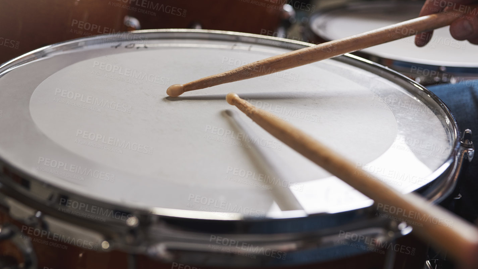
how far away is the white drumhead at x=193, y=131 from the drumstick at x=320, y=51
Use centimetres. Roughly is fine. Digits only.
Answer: 14
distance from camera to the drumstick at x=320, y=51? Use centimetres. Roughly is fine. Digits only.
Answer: 72
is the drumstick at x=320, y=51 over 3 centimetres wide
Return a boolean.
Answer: false
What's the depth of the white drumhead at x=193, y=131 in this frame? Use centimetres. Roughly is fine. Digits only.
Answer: 64
